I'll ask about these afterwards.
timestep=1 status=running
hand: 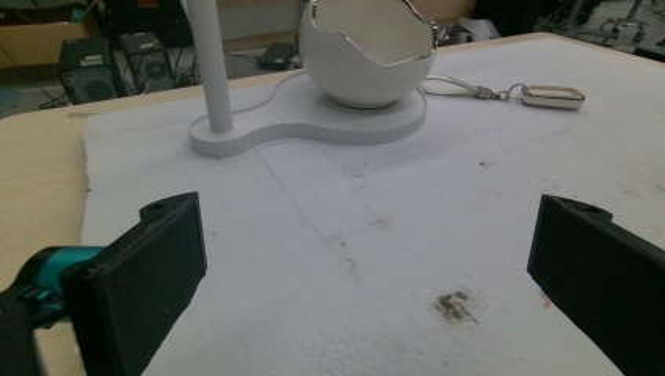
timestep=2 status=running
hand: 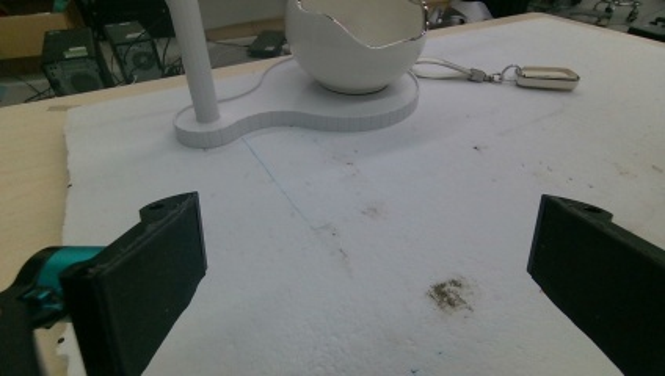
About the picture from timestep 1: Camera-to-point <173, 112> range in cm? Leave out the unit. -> 35.9
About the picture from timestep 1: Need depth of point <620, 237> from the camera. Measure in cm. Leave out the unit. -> 6.8
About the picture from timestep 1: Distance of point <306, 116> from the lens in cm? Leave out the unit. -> 33.1
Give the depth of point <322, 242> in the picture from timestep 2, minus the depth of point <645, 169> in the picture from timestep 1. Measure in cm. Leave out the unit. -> -9.4
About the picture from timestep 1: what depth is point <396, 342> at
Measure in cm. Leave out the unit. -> 17.4
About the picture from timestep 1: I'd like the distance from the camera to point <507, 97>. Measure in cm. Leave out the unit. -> 41.7
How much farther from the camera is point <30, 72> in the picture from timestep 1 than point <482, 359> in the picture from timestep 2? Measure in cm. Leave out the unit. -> 175.7
